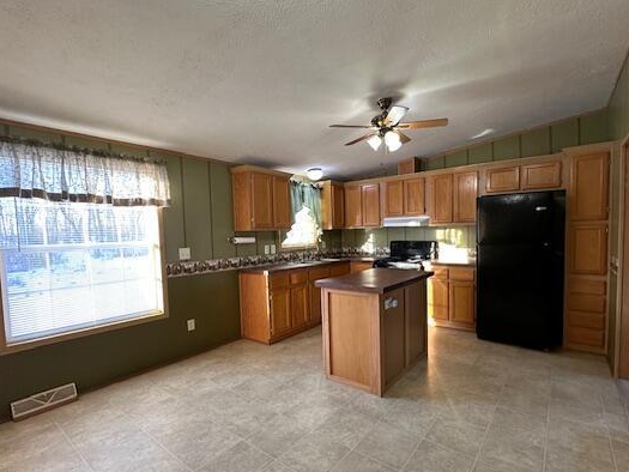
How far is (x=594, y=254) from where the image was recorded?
302 centimetres

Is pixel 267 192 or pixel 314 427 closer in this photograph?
pixel 314 427

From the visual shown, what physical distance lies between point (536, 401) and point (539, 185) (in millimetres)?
2446

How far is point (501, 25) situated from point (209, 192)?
3.30 meters

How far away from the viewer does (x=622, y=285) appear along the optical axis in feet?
8.04

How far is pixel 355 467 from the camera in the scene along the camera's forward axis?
5.74ft

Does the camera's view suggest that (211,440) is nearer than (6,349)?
Yes

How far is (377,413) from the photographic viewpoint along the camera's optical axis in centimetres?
226

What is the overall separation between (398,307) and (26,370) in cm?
311

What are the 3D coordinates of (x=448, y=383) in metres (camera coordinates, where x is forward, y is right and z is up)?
(2.61, 1.19, -1.31)

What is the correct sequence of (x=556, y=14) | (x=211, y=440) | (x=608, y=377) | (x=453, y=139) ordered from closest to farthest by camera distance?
(x=556, y=14) → (x=211, y=440) → (x=608, y=377) → (x=453, y=139)

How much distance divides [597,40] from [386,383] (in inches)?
117

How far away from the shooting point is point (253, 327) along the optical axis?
13.5ft

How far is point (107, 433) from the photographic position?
2.29m

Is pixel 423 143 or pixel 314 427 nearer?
pixel 314 427

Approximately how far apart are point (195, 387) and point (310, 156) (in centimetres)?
299

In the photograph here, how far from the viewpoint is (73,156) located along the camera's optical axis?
297 cm

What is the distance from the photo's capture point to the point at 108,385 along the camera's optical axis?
306 centimetres

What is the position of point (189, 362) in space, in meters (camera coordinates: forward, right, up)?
(3.54, -1.36, -1.41)

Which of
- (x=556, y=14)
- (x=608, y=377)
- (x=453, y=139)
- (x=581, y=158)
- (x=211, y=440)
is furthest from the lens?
(x=453, y=139)

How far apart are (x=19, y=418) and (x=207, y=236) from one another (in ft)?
7.25

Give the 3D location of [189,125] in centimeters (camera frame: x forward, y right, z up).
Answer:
(299, -110, 98)

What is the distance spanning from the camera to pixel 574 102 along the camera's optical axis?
3.14 meters
